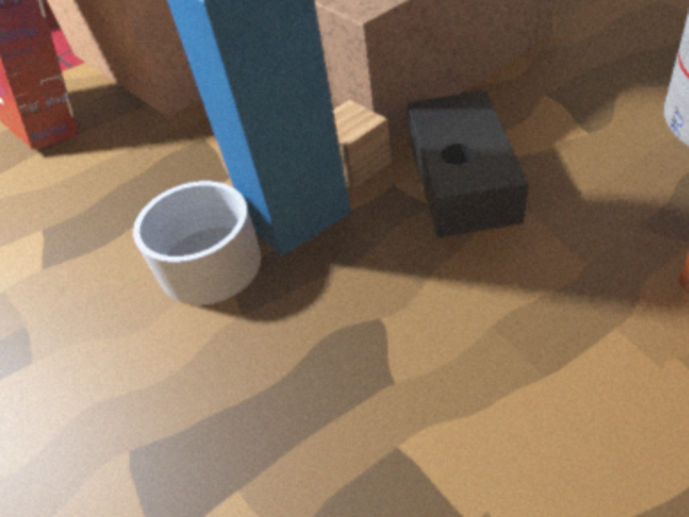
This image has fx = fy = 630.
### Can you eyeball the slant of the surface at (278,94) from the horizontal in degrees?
approximately 90 degrees

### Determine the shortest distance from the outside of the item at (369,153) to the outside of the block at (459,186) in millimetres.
approximately 11mm

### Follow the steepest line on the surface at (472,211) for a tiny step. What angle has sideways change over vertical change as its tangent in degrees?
approximately 0 degrees

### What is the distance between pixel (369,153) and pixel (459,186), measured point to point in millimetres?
approximately 54mm

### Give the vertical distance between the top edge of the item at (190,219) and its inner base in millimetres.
approximately 25mm

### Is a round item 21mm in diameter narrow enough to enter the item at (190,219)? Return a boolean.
true

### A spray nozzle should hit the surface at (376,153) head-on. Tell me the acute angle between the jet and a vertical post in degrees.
approximately 90 degrees

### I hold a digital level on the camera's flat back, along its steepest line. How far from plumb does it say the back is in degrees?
approximately 47 degrees

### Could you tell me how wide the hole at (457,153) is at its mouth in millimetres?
approximately 14mm

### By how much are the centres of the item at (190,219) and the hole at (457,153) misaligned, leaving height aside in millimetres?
approximately 114mm

